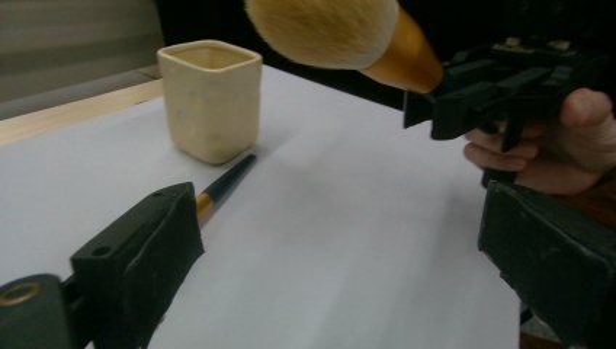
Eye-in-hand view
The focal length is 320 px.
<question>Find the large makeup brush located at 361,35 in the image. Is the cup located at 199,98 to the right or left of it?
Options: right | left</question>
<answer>left</answer>
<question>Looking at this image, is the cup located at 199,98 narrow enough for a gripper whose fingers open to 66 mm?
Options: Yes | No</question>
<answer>No</answer>
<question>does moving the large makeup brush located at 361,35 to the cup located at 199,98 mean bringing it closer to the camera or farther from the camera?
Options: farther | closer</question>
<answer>farther</answer>
